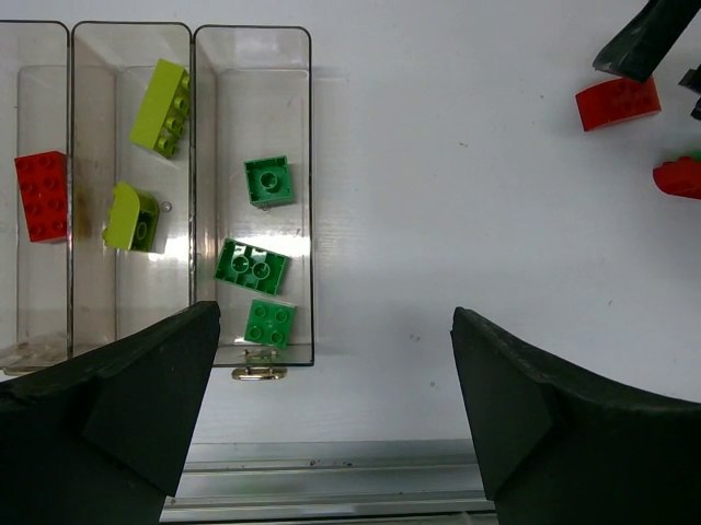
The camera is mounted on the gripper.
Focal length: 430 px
If the column index for the red lego at 42,170 were accidentally copied from the green brick at 249,267, would it be too large or too small, with columns numbered left to right?
too large
If the image were flipped left-to-right, on which side of the red lego at 42,170 would the small green lego at 159,126 be, left or right?
left
Want the small green lego at 159,126 closer to the image centre? Push it from which side, right or left?
left
